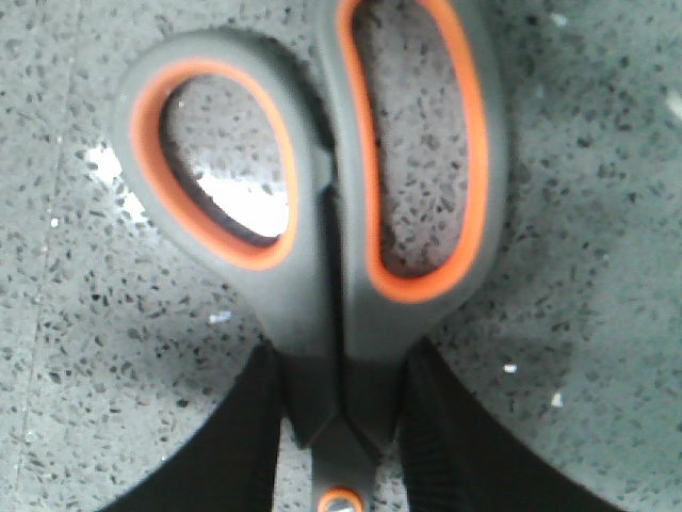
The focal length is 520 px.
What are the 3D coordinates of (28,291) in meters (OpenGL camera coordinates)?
(-0.070, -0.011, -0.120)

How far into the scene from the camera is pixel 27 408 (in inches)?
5.13

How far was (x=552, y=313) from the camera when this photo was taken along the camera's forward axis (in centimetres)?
11.0

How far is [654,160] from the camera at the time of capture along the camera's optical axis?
0.327 ft

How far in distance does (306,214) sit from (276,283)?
0.015 meters

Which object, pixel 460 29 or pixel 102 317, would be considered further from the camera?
pixel 102 317

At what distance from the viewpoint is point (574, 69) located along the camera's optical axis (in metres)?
0.096

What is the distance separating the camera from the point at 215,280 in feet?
0.376

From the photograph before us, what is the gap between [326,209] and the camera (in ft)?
0.340

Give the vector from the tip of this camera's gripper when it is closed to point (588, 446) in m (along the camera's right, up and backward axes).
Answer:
(0.053, -0.013, -0.002)

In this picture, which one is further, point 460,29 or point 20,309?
point 20,309

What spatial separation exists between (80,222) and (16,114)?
0.025 m

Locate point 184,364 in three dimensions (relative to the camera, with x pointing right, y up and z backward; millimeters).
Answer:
(-35, -28, -122)

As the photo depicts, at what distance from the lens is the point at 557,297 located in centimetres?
10.9

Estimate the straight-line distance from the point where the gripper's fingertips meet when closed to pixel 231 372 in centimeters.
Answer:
2.8

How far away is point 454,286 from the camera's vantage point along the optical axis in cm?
10.2

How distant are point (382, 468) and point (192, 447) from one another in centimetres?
6.2

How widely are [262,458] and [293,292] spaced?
3.2 centimetres

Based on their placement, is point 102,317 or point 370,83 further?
point 102,317

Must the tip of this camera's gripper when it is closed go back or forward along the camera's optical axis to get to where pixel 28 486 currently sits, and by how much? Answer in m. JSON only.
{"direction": "forward", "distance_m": 0.021}

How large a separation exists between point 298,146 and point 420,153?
0.024 m

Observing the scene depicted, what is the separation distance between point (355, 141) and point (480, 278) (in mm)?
36

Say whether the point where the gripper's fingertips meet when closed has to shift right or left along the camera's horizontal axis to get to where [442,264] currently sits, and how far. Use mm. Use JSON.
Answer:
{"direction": "right", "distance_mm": 19}

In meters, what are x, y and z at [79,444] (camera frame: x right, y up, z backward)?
(-0.064, -0.049, -0.131)

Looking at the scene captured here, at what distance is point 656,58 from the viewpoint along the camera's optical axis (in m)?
0.094
